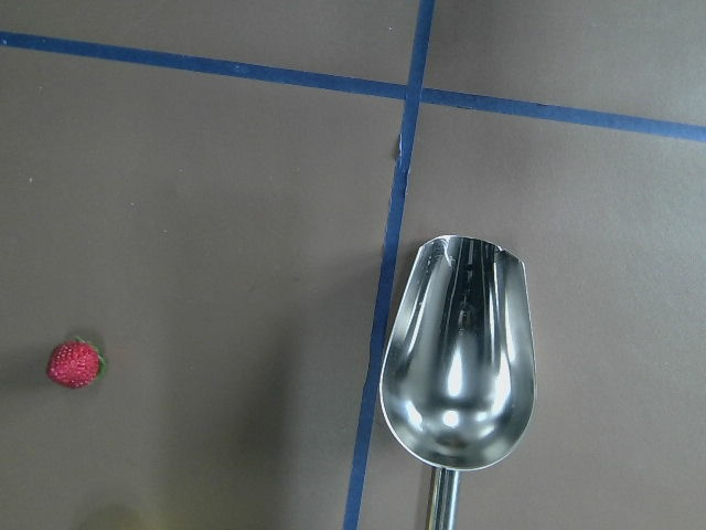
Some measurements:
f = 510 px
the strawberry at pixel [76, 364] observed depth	336 mm
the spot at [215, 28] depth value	349 mm
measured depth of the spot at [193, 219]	353 mm
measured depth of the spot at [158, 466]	359 mm
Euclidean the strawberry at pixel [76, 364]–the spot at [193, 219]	122 mm
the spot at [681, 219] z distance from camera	350 mm
